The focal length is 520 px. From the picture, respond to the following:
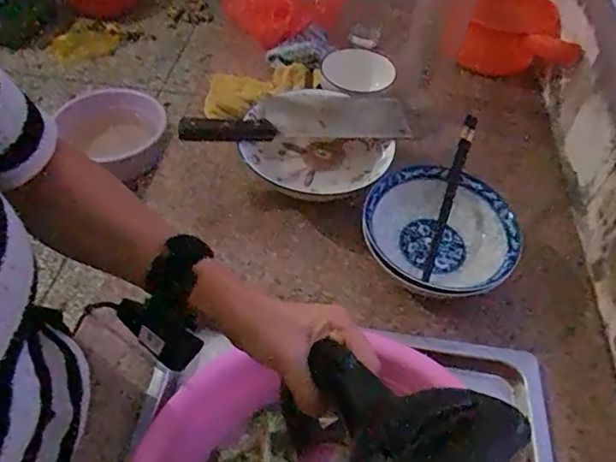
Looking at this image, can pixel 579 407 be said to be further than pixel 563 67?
No

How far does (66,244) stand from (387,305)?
1.127 ft

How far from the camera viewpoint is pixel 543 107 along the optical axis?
2.710 ft

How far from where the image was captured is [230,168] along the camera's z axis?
2.339ft

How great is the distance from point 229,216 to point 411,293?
245mm

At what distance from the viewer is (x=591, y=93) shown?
69.0 centimetres

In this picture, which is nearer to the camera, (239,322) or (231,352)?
(239,322)

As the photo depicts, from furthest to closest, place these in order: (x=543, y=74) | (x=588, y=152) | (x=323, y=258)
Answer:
1. (x=543, y=74)
2. (x=588, y=152)
3. (x=323, y=258)

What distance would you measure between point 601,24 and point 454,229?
37.4 cm

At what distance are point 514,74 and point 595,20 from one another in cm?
13.8

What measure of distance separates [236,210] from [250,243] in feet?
0.170

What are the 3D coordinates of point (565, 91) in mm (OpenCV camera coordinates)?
(384, -209, 772)

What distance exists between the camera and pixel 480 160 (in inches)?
32.54

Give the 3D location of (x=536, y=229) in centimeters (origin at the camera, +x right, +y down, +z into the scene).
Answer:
(31.0, -0.2, 70.1)

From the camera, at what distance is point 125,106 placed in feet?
5.564

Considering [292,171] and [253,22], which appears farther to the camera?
[253,22]

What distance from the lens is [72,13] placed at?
2012mm

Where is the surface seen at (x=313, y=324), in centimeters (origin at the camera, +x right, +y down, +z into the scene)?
(0.4, 6.5, 35.9)

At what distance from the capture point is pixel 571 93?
75.1 centimetres

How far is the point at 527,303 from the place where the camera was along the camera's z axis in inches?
24.41

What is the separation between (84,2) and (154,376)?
1.964 m

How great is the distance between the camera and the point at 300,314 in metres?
0.363

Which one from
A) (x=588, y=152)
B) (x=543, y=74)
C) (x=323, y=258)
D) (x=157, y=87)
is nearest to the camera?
(x=323, y=258)
